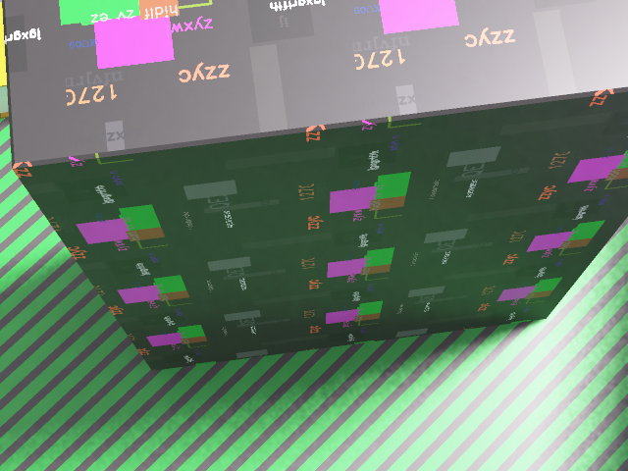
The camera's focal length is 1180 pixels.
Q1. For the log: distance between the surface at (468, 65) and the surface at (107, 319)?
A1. Around 9.8 inches, point to point.

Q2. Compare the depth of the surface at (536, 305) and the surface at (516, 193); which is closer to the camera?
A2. That's the surface at (516, 193).

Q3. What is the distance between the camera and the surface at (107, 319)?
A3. It's roughly 18.2 inches from the lens.

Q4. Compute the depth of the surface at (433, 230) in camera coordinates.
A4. Close to 12.9 inches.

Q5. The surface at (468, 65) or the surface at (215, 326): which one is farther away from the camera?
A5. The surface at (215, 326) is more distant.

